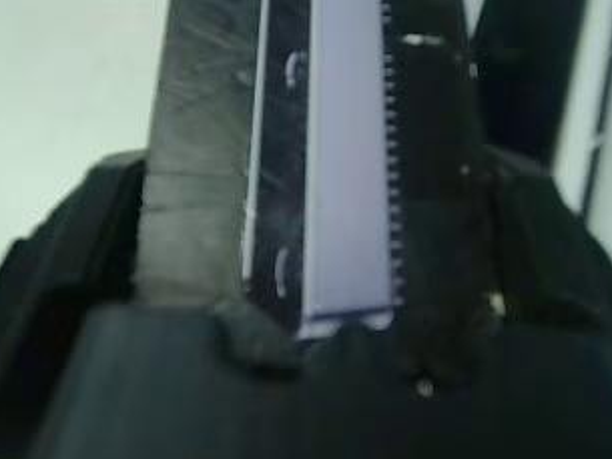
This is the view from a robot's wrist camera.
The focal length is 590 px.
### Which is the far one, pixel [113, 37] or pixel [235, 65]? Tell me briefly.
I'd go with pixel [113, 37].

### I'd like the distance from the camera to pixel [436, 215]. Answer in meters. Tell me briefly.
Pixel [436, 215] sits about 0.089 m away.

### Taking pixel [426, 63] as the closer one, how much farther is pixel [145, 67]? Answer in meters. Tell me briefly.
Around 0.075 m, I think.

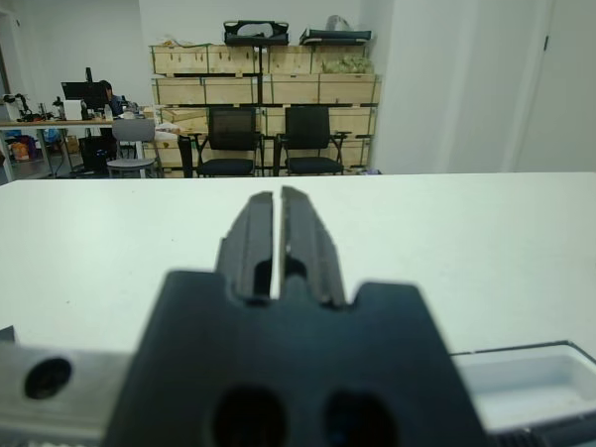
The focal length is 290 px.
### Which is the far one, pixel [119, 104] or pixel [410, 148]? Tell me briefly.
I'd go with pixel [119, 104].

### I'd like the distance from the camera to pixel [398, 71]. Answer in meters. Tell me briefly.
Pixel [398, 71] sits about 2.180 m away.

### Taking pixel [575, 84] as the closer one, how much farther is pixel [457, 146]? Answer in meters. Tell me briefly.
Around 0.615 m, I think.

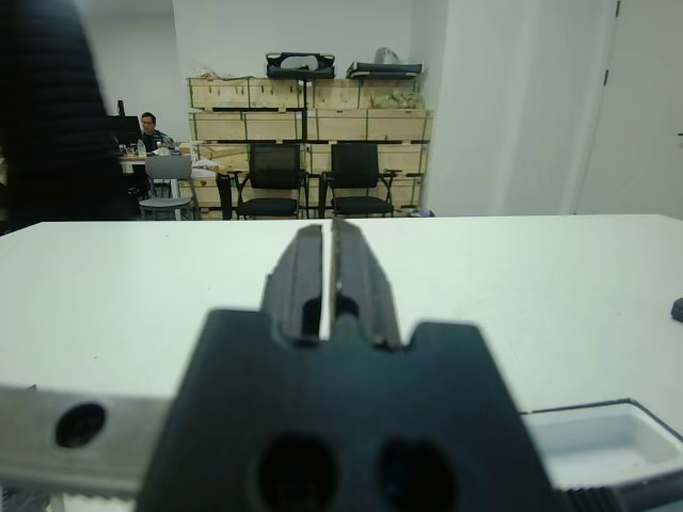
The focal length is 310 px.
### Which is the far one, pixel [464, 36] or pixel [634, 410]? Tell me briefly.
I'd go with pixel [464, 36].

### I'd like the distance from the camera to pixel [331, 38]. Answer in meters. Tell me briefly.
Pixel [331, 38] sits about 2.732 m away.

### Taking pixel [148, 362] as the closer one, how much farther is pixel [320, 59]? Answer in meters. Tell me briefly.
Around 2.307 m, I think.

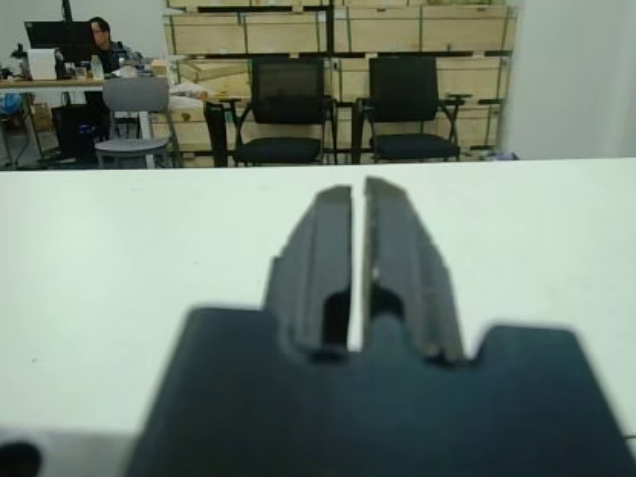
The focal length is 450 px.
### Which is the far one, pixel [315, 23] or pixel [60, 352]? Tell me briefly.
I'd go with pixel [315, 23].

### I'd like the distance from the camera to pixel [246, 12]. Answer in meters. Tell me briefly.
Pixel [246, 12] sits about 2.554 m away.

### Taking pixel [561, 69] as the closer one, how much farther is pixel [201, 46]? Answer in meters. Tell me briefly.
Around 0.550 m, I think.

